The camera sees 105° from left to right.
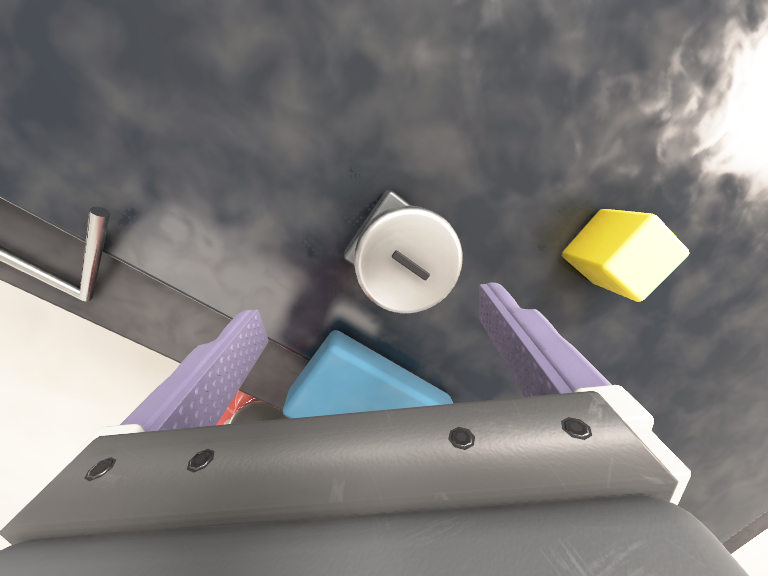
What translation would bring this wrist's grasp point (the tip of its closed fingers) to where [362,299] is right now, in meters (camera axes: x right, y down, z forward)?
(-0.011, -0.003, 0.104)

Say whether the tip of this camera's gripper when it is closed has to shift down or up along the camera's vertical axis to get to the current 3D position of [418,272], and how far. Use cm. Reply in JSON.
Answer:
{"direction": "up", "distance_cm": 2.2}

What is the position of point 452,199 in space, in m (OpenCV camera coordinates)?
(0.055, -0.070, 0.236)

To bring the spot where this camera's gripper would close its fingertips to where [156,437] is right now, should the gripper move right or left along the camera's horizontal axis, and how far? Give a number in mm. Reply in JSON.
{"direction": "left", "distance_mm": 42}

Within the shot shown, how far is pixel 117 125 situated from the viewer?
197 mm

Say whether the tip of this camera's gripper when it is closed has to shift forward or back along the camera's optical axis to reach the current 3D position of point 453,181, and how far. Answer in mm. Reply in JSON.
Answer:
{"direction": "forward", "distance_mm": 79}

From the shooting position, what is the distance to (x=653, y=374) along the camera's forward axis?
319 millimetres

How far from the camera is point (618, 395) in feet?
0.239

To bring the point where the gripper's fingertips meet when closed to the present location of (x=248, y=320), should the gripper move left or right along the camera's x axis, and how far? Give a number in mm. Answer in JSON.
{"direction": "left", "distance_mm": 57}

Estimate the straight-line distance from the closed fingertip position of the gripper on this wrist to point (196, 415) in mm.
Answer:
82

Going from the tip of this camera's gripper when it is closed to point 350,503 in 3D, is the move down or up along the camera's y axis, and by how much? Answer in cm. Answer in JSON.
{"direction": "down", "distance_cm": 2.1}

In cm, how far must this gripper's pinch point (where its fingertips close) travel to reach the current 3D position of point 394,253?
4.0

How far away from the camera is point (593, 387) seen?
76 millimetres

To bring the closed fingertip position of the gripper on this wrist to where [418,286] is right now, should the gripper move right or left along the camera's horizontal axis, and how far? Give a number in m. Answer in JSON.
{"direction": "right", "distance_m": 0.029}

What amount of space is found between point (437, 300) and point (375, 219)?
0.206 feet

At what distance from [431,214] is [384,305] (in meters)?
0.061

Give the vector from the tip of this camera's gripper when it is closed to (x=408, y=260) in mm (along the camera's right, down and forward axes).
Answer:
(22, -29, 19)

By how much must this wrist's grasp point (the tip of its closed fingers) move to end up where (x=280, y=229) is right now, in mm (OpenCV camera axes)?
(-73, -59, 78)

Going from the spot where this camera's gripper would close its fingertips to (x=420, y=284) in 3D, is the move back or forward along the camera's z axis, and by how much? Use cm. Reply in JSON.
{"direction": "forward", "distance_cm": 2.9}

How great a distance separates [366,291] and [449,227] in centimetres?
6.2
